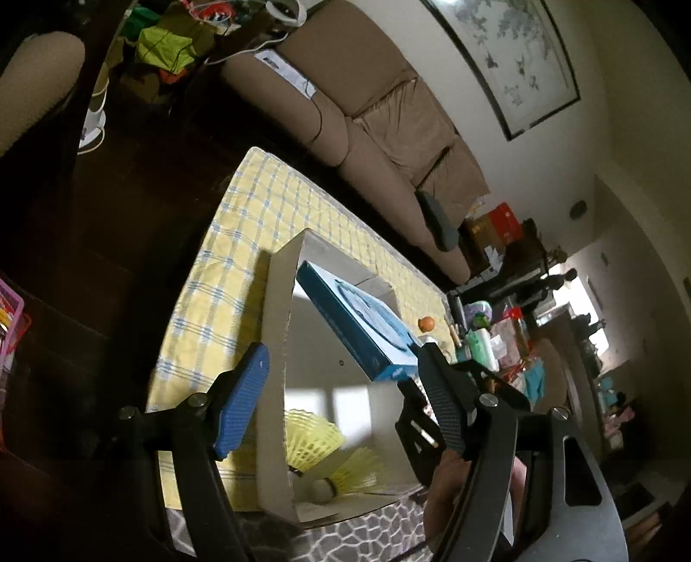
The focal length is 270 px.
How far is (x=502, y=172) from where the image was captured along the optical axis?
1.912m

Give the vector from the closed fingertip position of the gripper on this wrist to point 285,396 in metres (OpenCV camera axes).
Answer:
(-0.061, 0.088, 0.126)

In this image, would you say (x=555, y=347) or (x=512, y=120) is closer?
(x=512, y=120)

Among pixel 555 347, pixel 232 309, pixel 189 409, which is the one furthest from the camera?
pixel 555 347

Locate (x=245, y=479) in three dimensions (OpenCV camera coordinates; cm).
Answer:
(-8.8, 17.7, 17.6)

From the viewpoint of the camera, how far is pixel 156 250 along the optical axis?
587mm

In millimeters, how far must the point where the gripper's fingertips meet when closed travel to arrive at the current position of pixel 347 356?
245

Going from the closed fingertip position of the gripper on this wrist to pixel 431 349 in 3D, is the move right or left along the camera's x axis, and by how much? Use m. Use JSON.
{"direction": "right", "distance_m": 0.037}

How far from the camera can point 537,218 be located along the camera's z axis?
7.897 feet

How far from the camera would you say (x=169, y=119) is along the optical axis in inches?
30.31

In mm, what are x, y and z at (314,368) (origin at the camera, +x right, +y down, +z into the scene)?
(-35, 106, 306)

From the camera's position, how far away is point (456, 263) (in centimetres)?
155.5

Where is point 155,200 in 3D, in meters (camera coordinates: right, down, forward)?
(-0.569, -0.239, 0.635)

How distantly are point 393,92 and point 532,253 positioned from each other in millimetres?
2134

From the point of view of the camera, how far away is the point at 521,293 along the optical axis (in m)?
2.866

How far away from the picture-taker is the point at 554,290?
2.836 metres

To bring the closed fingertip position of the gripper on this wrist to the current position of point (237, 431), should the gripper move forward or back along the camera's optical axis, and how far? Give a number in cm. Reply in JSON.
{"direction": "back", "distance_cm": 5.5}

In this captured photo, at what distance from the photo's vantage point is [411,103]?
3.970 feet

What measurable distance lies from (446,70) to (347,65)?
0.703m

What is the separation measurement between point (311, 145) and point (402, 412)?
90.7 cm

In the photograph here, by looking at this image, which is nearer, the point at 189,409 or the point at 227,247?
the point at 189,409

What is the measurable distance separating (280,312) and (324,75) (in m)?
1.369

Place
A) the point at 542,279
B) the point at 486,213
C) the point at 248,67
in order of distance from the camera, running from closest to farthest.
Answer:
the point at 248,67 → the point at 486,213 → the point at 542,279

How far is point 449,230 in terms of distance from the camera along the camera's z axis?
141.6cm

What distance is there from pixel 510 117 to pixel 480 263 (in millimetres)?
1203

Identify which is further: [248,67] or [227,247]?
[248,67]

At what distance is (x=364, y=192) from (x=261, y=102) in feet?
1.808
